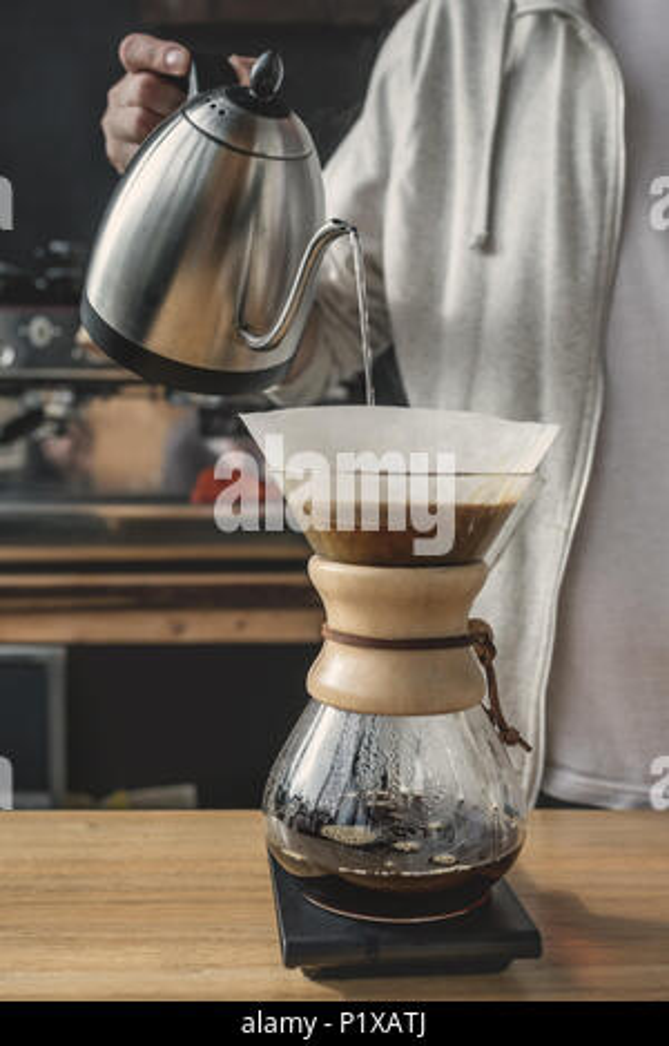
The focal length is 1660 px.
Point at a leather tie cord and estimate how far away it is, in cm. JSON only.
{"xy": [449, 643], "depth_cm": 79.7}
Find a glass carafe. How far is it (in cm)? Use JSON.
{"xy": [395, 812], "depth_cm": 79.4}
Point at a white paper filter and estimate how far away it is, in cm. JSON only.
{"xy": [404, 436], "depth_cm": 85.2}
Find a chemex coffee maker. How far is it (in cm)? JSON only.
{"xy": [400, 692], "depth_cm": 78.4}
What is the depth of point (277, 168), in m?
0.918
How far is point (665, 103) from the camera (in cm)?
116.0
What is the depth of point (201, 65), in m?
0.945
